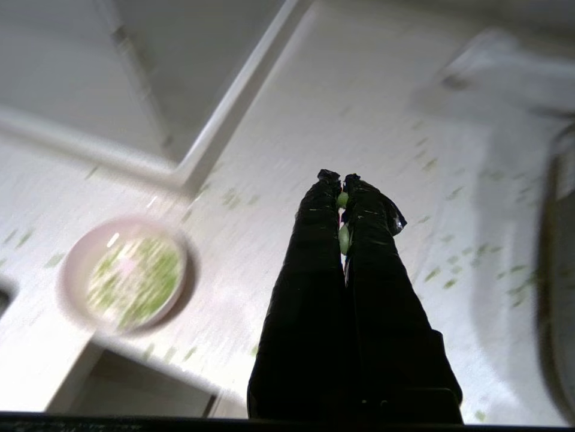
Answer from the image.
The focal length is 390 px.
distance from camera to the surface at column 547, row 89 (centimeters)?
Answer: 54.2 cm.
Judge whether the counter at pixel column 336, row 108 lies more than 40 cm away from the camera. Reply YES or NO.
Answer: YES.
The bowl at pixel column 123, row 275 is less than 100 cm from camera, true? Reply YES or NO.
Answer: YES.
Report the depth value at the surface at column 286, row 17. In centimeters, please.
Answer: 64.0 cm.
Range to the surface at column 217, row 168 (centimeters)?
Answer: 51.6 cm.
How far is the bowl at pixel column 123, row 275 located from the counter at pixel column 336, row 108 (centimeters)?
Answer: 35.8 cm.
